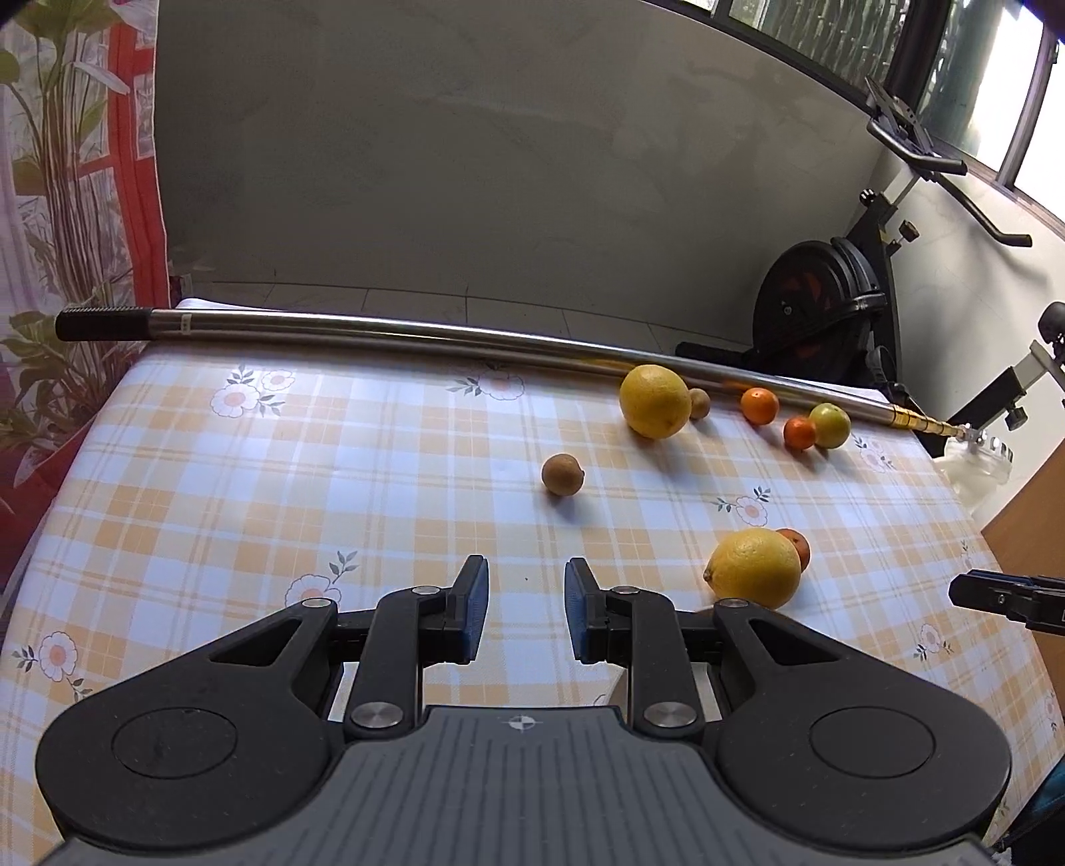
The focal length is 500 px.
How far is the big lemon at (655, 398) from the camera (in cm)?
39.7
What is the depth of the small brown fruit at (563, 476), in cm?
33.0
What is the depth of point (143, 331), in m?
0.343
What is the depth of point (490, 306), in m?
1.443
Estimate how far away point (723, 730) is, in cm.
5.5
